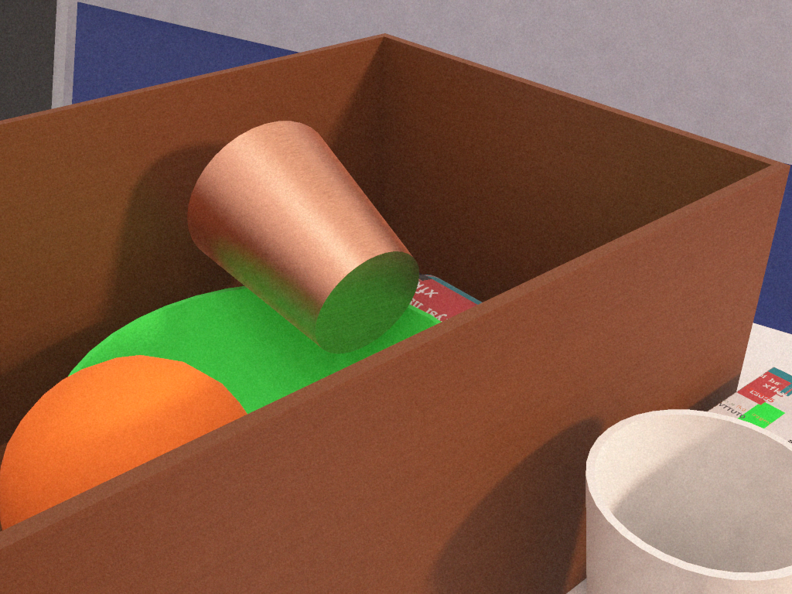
- nearest pick (the cup located at [302, 236], the spot at pixel [689, 110]): The cup located at [302, 236]
- the spot at pixel [547, 76] camera depth: 2.85 metres
- the spot at pixel [711, 124] depth: 2.61 metres
